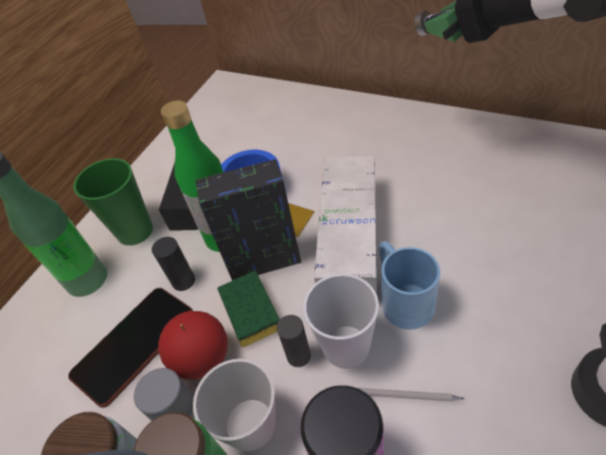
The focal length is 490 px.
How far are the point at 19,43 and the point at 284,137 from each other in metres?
0.46

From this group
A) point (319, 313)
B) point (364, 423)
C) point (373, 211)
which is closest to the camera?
point (364, 423)

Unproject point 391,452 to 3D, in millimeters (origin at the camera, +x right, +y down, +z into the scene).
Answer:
(93, 237, 519)

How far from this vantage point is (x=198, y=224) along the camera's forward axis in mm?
688

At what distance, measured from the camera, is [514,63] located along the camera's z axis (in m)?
0.79

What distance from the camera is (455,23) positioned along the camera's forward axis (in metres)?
0.58

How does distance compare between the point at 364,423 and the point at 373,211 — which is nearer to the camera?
the point at 364,423

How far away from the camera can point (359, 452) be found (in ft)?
1.38

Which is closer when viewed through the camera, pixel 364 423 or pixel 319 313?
pixel 364 423

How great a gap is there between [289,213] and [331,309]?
12.8 cm

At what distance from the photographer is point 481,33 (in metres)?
0.57

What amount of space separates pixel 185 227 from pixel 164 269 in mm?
115

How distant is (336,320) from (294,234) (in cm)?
12.4

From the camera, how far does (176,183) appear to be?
0.76 metres

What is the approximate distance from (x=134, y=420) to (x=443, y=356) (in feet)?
1.20

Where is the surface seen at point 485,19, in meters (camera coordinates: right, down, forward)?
(0.211, -0.241, 0.567)

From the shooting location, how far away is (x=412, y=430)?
0.53 metres

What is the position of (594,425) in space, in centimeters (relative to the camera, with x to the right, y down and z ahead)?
(30.5, 20.7, 50.8)

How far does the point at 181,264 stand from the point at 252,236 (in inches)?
4.20

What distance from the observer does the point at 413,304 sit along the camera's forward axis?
0.56 metres

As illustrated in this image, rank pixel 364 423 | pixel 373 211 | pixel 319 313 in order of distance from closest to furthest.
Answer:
pixel 364 423 → pixel 319 313 → pixel 373 211

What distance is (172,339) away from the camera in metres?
0.56
